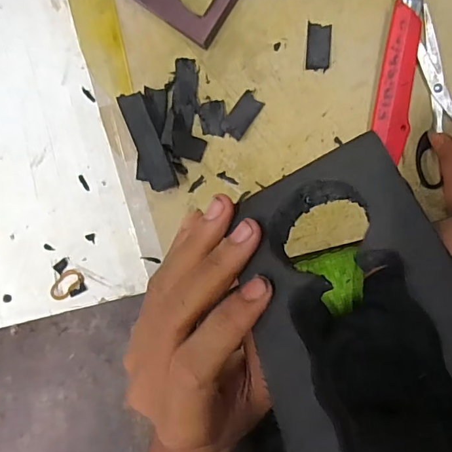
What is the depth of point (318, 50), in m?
0.387
